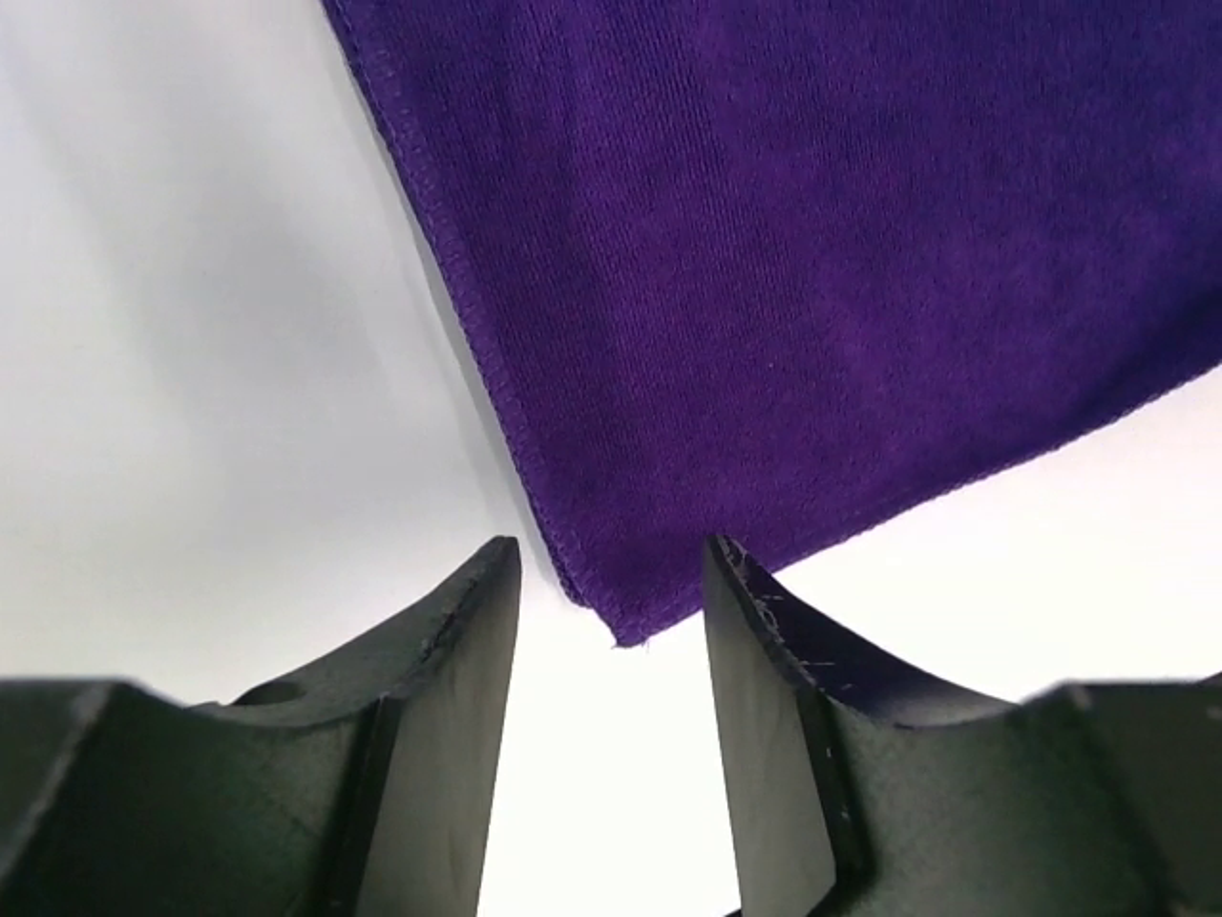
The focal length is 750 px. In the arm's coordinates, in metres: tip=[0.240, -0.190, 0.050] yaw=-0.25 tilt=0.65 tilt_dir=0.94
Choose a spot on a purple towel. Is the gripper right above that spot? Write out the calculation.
Purple towel: pixel (795, 266)
Going straight down, the gripper lands at: (565, 490)
Error right in the image: about 0.060 m
Error up in the image: about 0.053 m
Image right, in the arm's axes = (cos(yaw), sin(yaw)) = (cos(-0.25), sin(-0.25)) = (0.969, -0.247)
Image up, in the arm's axes = (-sin(yaw), cos(yaw)) = (0.247, 0.969)
Move = error right * image right + error up * image up = 0.060 * (0.969, -0.247) + 0.053 * (0.247, 0.969) = (0.071, 0.037) m
Target = tip + move = (0.240, -0.190) + (0.071, 0.037) = (0.311, -0.153) m
Distance to move = sqrt(0.071^2 + 0.037^2) = 0.080 m
Lined up (within 0.02 m)? 0.080 >= 0.02, so no
